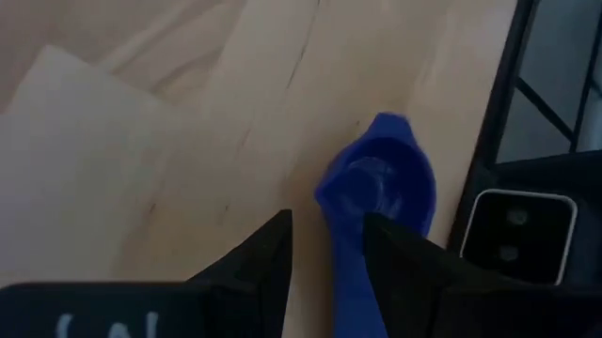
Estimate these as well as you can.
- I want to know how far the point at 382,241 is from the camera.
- 84 mm.
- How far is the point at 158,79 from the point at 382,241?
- 95 mm.
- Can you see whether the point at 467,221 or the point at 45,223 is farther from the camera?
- The point at 467,221.
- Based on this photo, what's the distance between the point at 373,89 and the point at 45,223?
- 144 mm.
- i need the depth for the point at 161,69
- 110 mm.
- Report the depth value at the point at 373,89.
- 154 mm.
